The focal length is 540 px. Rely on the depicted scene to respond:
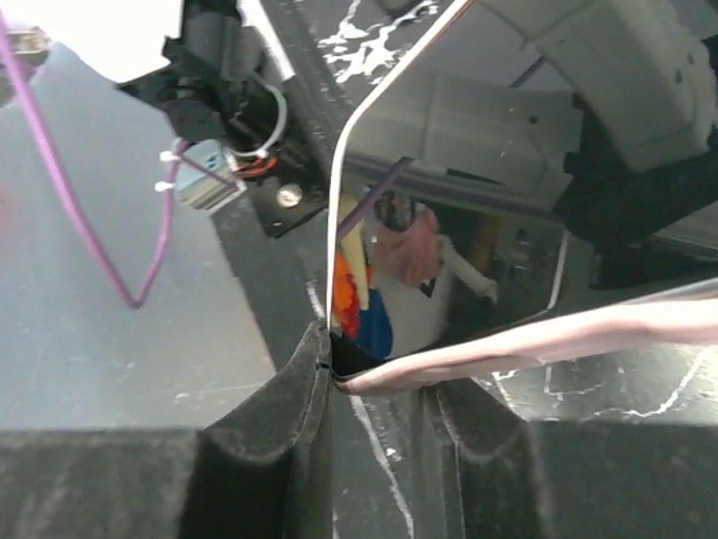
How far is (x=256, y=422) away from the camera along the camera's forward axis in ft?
0.27

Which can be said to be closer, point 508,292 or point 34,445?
point 34,445

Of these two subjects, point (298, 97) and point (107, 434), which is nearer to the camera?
point (107, 434)

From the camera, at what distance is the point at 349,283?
0.451ft

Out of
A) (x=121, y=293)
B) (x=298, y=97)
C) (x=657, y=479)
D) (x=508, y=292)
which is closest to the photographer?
(x=657, y=479)

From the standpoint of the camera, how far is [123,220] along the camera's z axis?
0.52 metres

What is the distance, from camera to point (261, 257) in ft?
1.46

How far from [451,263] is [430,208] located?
0.048ft

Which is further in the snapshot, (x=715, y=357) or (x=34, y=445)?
(x=715, y=357)

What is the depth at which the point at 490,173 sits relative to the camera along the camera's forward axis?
12.1cm

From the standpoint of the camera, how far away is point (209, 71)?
0.34 meters

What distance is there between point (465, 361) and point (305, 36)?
442 millimetres

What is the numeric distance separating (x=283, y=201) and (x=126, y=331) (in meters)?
0.20

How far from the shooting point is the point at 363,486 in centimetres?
37.5

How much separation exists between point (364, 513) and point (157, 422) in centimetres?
20.0

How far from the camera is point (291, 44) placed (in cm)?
47.4

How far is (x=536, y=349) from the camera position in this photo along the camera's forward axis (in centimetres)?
8.2

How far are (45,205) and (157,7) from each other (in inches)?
13.77

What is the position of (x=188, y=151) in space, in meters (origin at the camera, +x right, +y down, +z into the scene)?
(-0.156, -0.108, 0.497)

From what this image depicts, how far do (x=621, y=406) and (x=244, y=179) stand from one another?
33.7 centimetres

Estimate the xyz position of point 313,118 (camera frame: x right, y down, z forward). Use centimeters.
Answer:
(-3.7, -12.6, 45.0)

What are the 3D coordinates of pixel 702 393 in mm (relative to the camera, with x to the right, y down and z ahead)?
(200, 72, 300)

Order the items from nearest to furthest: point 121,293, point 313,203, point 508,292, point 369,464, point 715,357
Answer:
point 508,292, point 715,357, point 369,464, point 313,203, point 121,293
